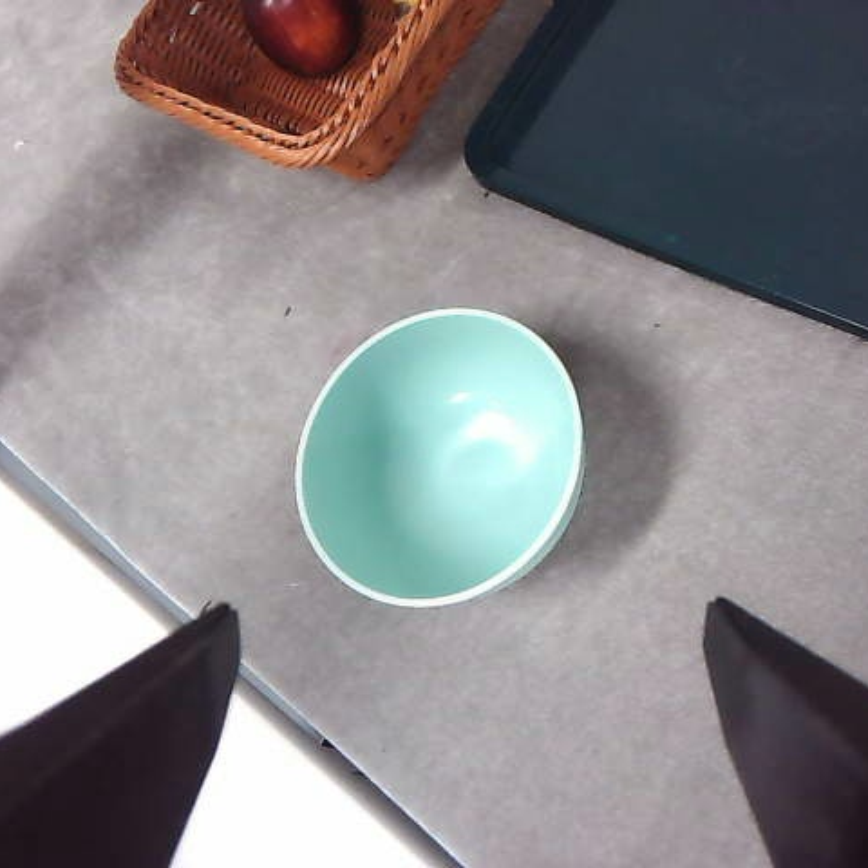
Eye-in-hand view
the dark tray near <821, 154> side relative to gripper (left/right) = Right.
tool tip to the teal ceramic bowl near <440, 456> = 251 mm.
the dark tray near <821, 154> above/below tool axis (wrist cam) = Up by 56 mm.
TCP approach distance the dark tray near <821, 154> = 264 mm.
